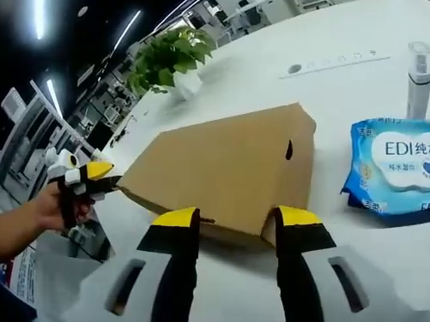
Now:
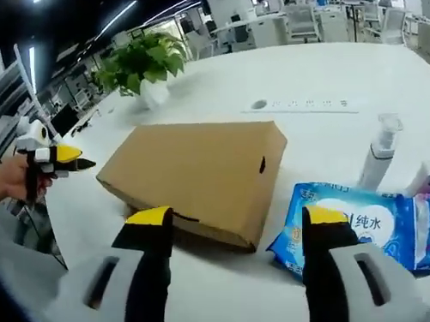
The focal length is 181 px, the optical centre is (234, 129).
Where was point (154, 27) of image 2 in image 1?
[165, 31]
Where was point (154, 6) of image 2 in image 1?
[159, 11]
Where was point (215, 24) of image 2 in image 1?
[225, 13]
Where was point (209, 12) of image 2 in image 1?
[216, 3]
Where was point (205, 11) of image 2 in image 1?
[212, 3]
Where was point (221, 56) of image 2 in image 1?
[242, 38]
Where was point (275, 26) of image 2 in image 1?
[285, 1]
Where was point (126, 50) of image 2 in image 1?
[151, 50]
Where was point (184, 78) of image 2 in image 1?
[212, 65]
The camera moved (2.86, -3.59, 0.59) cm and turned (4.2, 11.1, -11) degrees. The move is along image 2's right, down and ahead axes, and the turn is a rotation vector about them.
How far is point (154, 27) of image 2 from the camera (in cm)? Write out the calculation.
In image 1: (165, 31)
Lens distortion: too large to triangulate
Depth by eye ≈ 510.7 cm
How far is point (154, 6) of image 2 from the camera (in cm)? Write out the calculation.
In image 1: (159, 11)
Lens distortion: too large to triangulate
Depth by eye ≈ 460.2 cm
